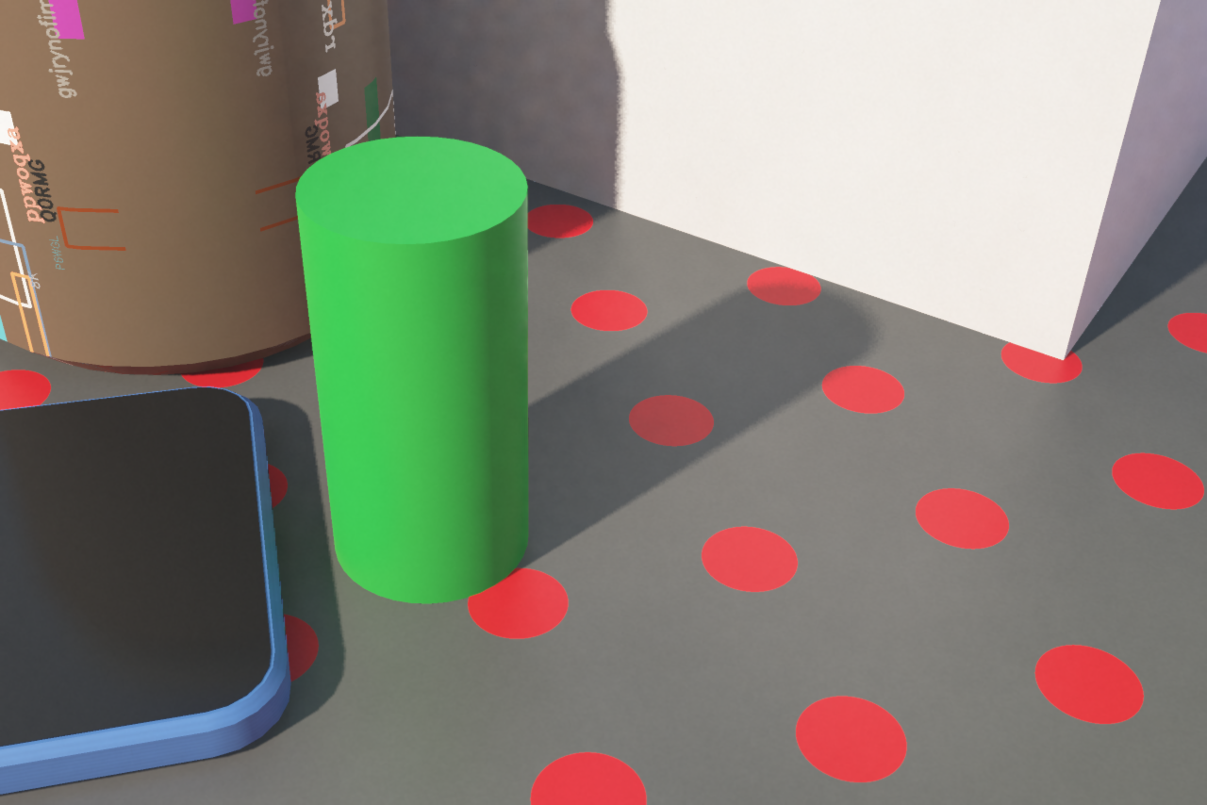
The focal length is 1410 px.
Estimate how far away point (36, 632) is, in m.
0.193
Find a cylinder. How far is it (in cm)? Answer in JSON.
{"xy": [421, 361], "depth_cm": 18.6}
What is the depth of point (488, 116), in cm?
32.1
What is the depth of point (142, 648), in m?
0.191
